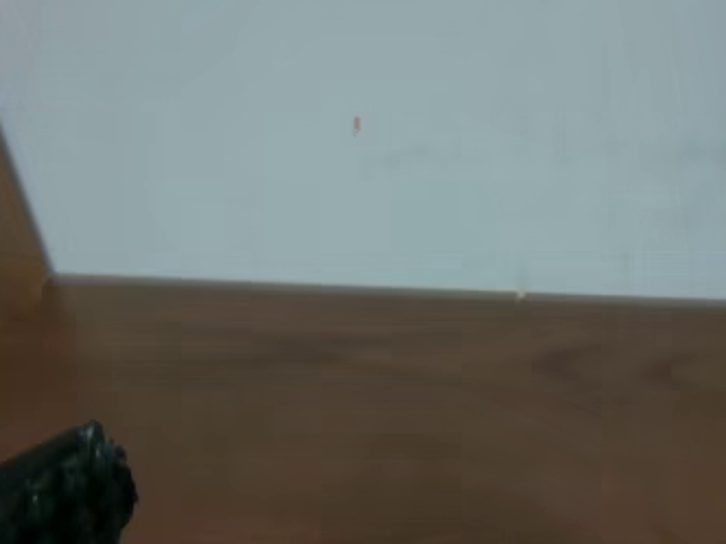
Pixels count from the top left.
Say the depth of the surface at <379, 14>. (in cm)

It's about 55.5 cm away.

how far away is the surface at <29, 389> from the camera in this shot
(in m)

The camera is 0.611 m from the surface at <29, 389>.

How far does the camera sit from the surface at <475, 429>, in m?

The camera is 0.504 m from the surface at <475, 429>.

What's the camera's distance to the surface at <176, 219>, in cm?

Somewhere near 71.2 cm.

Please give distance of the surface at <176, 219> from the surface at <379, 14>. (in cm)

Approximately 28.9 cm.

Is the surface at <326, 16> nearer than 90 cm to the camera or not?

yes

